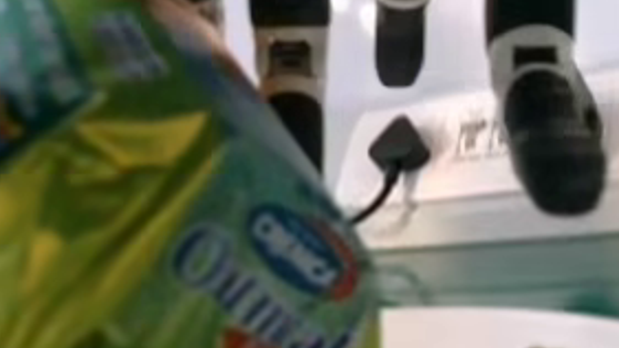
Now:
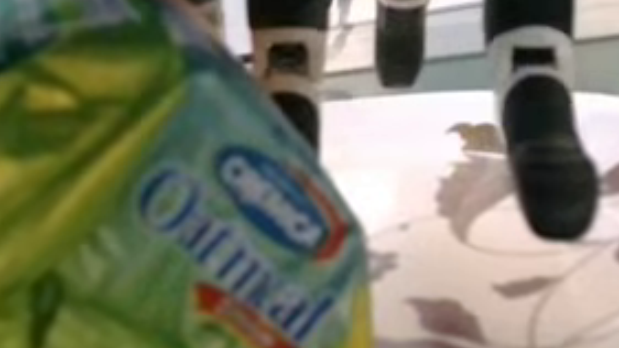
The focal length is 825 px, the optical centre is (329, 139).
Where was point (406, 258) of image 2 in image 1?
out of view
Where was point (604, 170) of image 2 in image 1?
out of view
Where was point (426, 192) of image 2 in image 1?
out of view
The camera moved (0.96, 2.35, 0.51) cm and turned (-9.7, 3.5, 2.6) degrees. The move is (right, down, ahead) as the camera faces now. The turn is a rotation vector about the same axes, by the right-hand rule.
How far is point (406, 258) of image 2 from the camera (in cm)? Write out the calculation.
Same point in image 1: out of view, so can't triangulate
Estimated depth ≈ 15.9 cm
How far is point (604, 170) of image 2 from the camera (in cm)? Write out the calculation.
Same point in image 1: out of view, so can't triangulate
Estimated depth ≈ 17.9 cm
